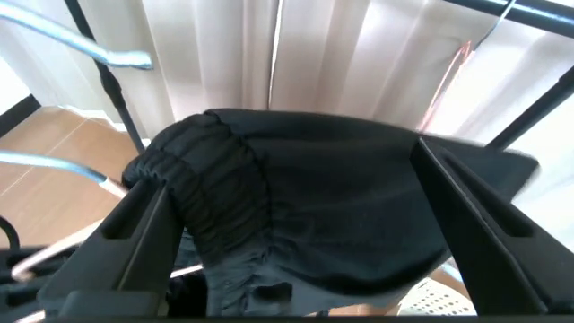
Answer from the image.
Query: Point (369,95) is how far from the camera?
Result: About 0.73 m.
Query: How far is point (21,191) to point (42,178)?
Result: The distance is about 0.09 m.
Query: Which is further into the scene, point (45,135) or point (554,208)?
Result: It's point (45,135).
